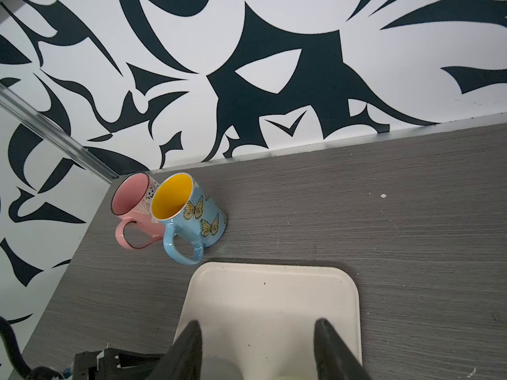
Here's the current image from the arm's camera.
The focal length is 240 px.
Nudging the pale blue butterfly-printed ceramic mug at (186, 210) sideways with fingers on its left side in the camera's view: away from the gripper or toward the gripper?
toward the gripper
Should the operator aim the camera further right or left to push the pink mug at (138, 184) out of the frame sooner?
right
